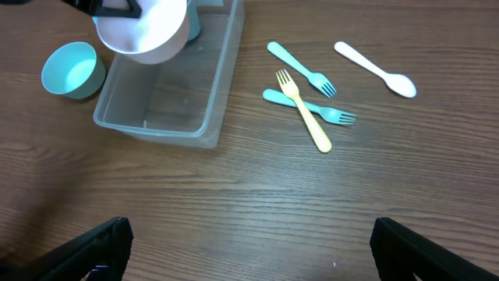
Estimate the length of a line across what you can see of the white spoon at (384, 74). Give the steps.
Actual span ≈ 15.4 cm
Endpoints: (334, 48), (416, 92)
Apparent span = √((416 − 334)² + (92 − 48)²) = 93 px
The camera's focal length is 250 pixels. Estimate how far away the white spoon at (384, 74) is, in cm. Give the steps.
Distance = focal length × actual span / apparent span = 250 × 15.4 / 93 = 41.4 cm
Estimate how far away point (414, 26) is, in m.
0.450
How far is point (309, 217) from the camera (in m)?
0.379
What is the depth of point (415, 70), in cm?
42.3
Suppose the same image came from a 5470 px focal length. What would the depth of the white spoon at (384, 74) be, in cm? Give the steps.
Distance = focal length × actual span / apparent span = 5470 × 15.4 / 93 = 905.8 cm
